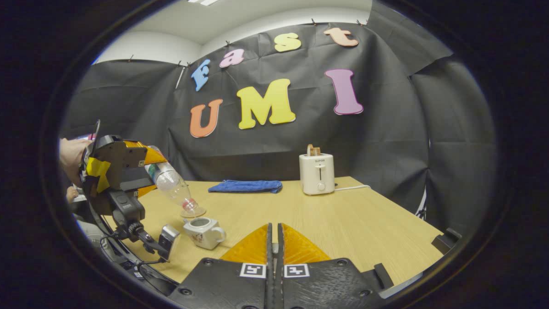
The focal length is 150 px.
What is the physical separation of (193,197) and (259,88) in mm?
803

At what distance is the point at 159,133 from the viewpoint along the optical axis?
1015 mm

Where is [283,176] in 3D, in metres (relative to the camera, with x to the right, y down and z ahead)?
(0.049, 0.135, 0.787)

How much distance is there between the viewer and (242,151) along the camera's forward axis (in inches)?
33.77

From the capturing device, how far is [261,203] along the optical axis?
0.486 m

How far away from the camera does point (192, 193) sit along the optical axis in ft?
2.075

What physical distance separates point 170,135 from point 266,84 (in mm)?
969

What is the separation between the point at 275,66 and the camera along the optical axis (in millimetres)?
809

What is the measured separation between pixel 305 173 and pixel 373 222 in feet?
1.061

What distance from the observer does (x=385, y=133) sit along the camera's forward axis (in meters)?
0.568

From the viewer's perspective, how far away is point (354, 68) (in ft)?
1.938

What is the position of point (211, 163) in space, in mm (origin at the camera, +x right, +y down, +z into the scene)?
(-430, 69, 927)

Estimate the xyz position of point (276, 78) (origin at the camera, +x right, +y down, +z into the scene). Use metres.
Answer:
(0.007, -0.543, 0.805)

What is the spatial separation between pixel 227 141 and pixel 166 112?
0.868m

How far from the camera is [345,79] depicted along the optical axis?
62.1 centimetres

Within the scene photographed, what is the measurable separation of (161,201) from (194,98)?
1022mm

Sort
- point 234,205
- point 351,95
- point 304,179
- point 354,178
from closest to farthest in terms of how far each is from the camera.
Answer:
point 234,205
point 304,179
point 351,95
point 354,178

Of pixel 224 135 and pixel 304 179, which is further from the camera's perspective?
pixel 224 135

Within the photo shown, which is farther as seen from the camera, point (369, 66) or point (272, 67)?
point (272, 67)

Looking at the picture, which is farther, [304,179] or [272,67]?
[272,67]

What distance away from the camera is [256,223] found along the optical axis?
33.9 centimetres

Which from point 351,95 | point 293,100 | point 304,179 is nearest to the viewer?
point 304,179

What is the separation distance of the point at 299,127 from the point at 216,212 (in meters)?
0.594
